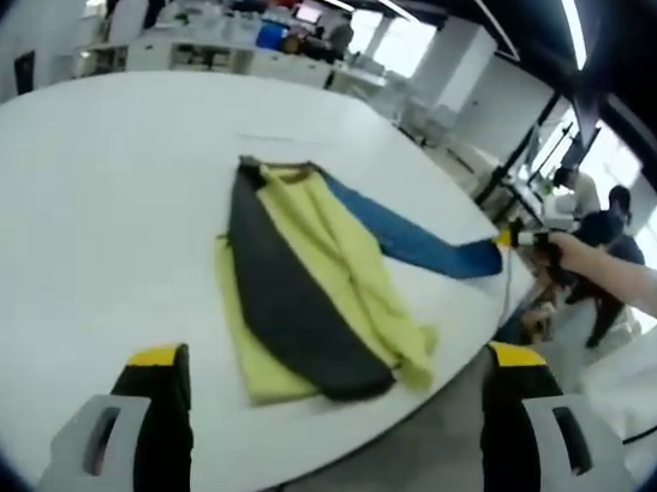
As far as I can tell, the dark grey panel @ [282, 294] is 28 cm from the camera.
The depth at the spot at [205, 249] is 29 cm.
Between the spot at [240, 273] and the blue panel @ [420, 244], the more distant from the lens is the blue panel @ [420, 244].
The spot at [303, 316] lies at roughly 27 cm from the camera.
Seen from the camera, of the spot at [423, 275] and the spot at [408, 173] the further one is the spot at [408, 173].
From where the picture was taken, the spot at [476, 61] is about 290 cm away.
